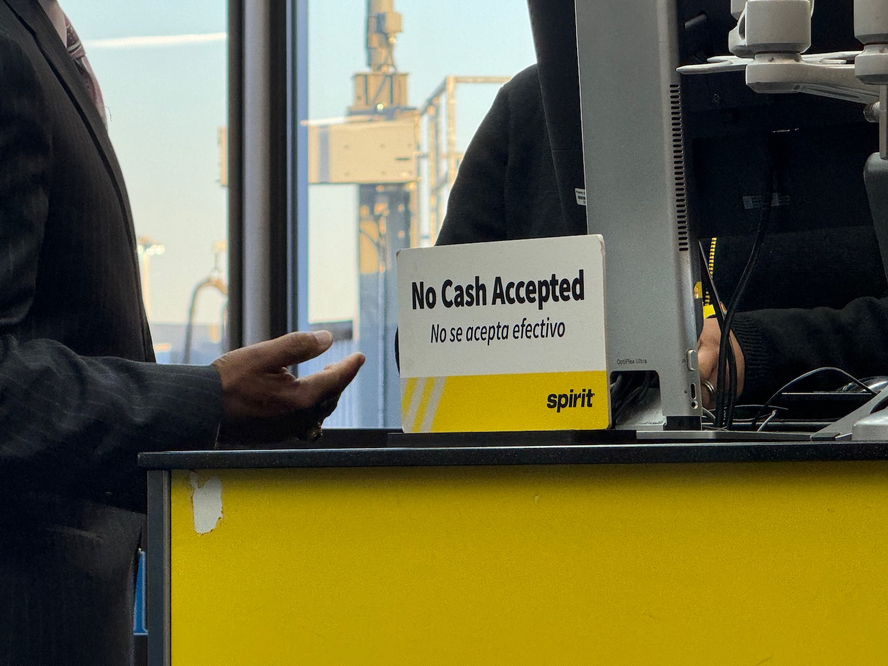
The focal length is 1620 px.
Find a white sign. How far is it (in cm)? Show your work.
Pixel: (502, 337)
Edge pixels: (399, 349), (604, 322)
Size in pixels = sqrt((604 - 399)^2 + (349 - 322)^2) = 207 px
True size ≈ 23.0 cm
Distance from the camera = focal length * true size / size in pixels = 1620 * 23.0 / 207 = 180.0 cm
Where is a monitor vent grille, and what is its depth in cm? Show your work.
Pixel: (678, 165)
Edge pixels: (673, 83), (684, 250)
Size in pixels = sqrt((684 - 673)^2 + (250 - 83)^2) = 167 px
True size ≈ 20.2 cm
Distance from the camera = focal length * true size / size in pixels = 1620 * 20.2 / 167 = 196.0 cm
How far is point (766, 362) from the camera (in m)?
2.337
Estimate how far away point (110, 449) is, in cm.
190.4
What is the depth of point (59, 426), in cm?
189.6
